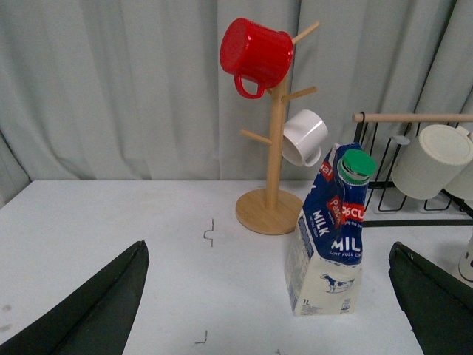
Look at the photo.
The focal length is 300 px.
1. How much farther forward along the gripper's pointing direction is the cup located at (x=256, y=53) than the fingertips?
roughly 30.2 centimeters
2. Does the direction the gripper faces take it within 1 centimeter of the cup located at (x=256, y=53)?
no
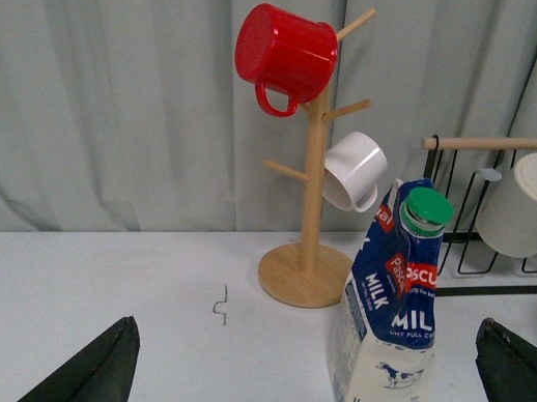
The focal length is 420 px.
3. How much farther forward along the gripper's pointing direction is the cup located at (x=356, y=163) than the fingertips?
roughly 36.5 centimeters
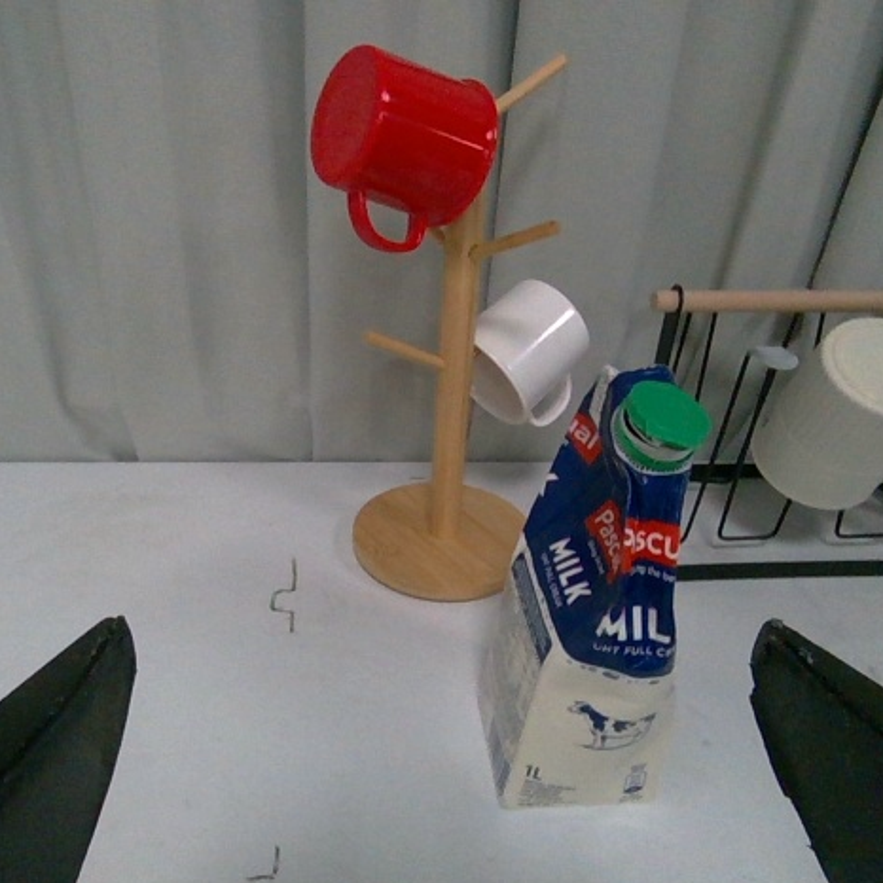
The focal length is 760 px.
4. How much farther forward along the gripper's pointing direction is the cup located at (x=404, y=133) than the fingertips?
roughly 30.2 centimeters
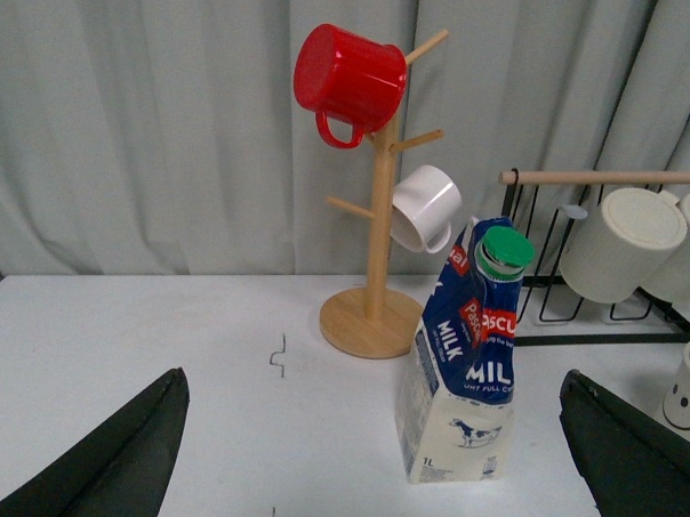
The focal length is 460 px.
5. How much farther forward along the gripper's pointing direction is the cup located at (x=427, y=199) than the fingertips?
roughly 36.5 centimeters
